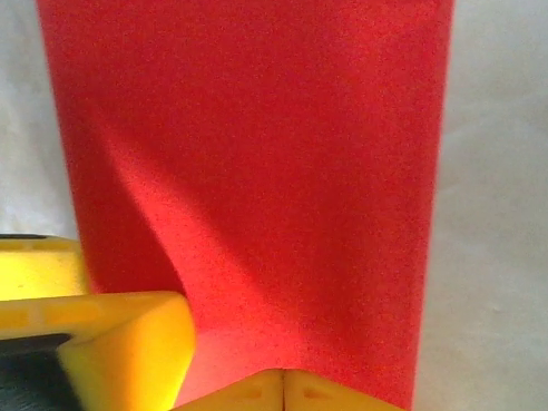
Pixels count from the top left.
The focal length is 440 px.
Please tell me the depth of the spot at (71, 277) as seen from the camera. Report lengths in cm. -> About 13.5 centimetres
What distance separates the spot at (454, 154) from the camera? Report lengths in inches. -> About 2.5 inches
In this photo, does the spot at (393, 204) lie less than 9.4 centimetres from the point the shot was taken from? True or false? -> True
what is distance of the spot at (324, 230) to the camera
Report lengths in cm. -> About 8.2 centimetres
